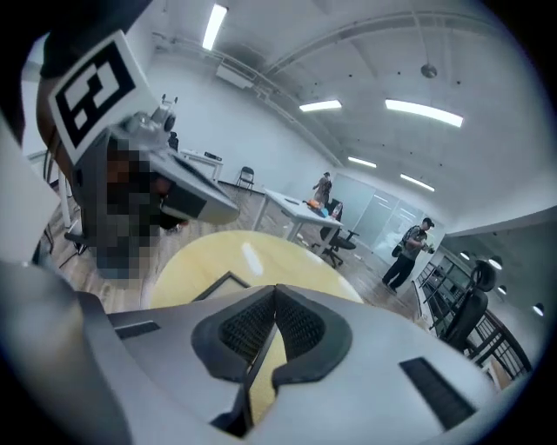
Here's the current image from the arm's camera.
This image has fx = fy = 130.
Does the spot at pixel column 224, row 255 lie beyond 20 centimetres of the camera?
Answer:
yes
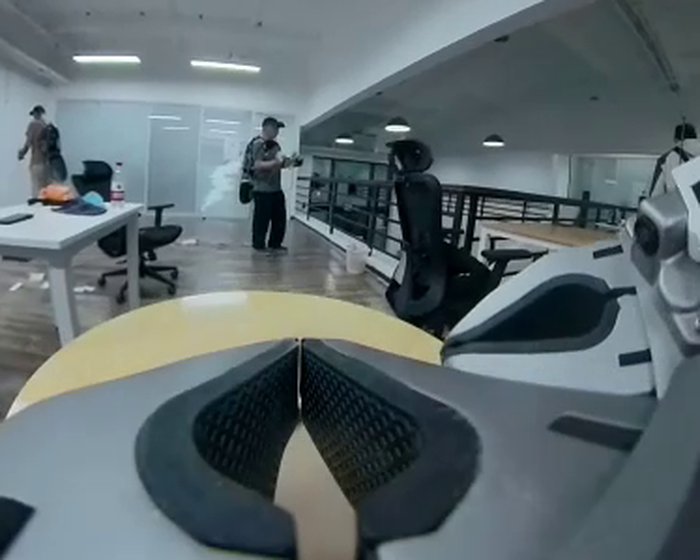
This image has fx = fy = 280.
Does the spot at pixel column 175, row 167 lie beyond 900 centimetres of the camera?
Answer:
no
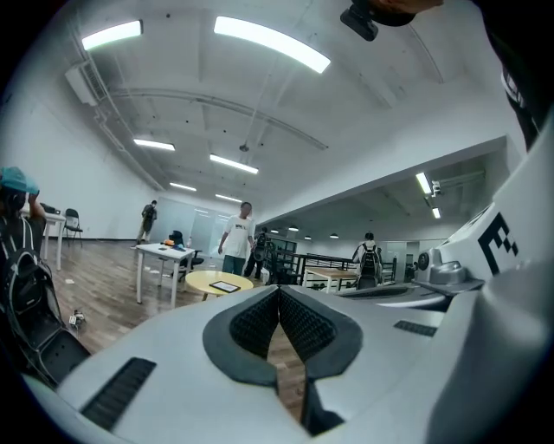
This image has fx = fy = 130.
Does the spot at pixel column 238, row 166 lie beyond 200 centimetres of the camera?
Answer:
yes
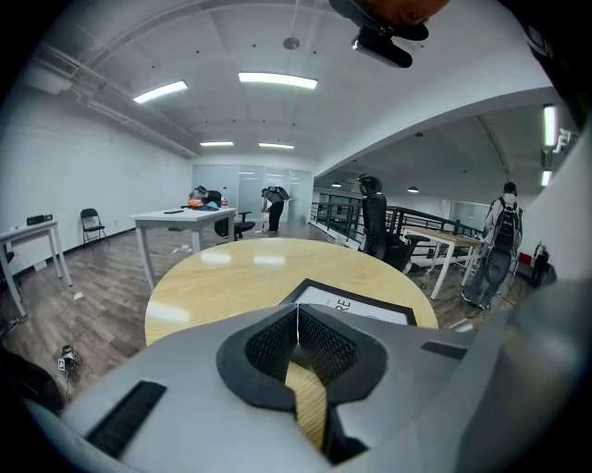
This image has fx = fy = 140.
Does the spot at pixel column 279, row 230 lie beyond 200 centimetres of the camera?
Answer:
yes
